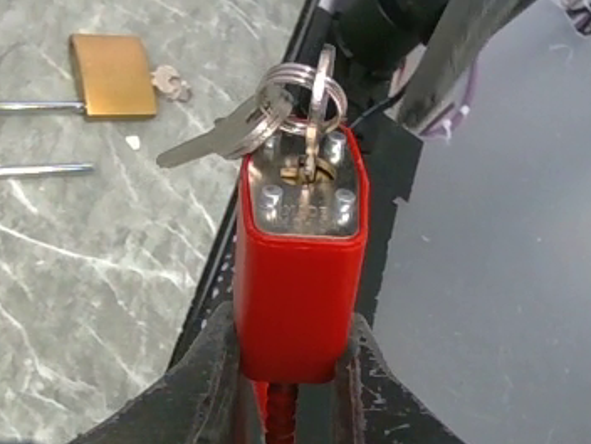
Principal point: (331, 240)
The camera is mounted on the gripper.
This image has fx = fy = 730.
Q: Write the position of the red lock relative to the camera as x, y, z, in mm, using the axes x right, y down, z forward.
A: [-4, -1, 99]
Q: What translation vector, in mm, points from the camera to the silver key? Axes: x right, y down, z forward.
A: [-10, -19, 109]
